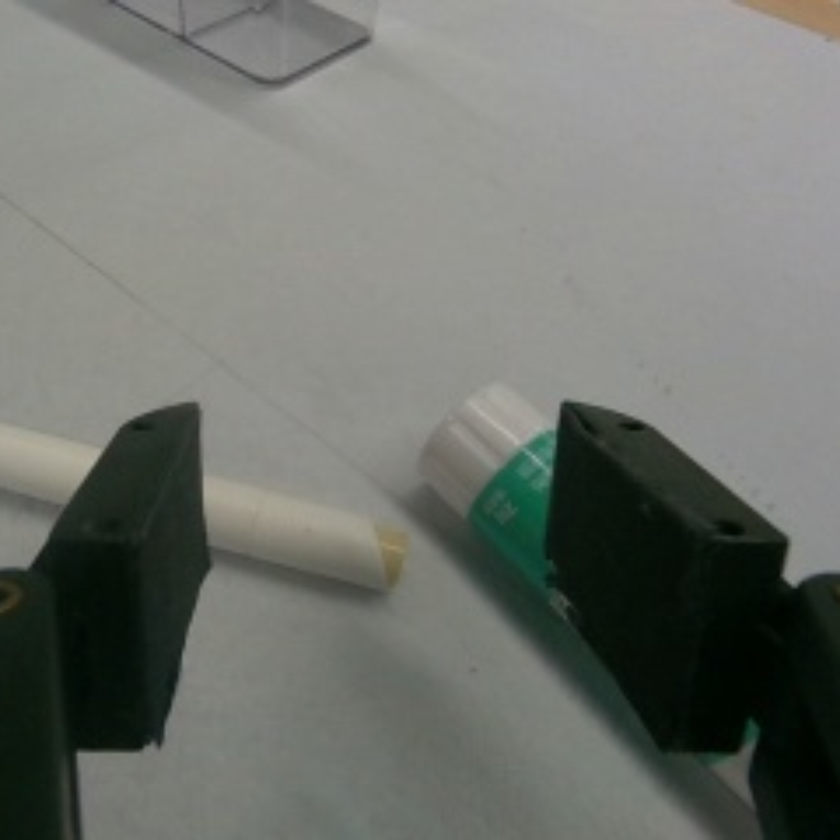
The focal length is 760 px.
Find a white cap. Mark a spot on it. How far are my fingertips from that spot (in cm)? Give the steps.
Where the fingertips would meet: at (370, 463), depth ~ 11.2 cm
White cap: at (495, 425), depth ~ 14.3 cm
Forward = object depth - fingertip depth = 14.3 - 11.2 = 3.1 cm
Right of the fingertips ~ 2.6 cm
Down from the fingertips ~ -0.5 cm
Straight-line distance = sqrt(forward**2 + right**2 + down**2) = sqrt(3.1**2 + 2.6**2 + (-0.5)**2) = 4.1 cm
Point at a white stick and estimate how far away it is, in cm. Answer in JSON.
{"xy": [288, 533], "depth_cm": 14.2}
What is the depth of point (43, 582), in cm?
6.9
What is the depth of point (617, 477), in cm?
8.1
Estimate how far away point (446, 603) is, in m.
0.147
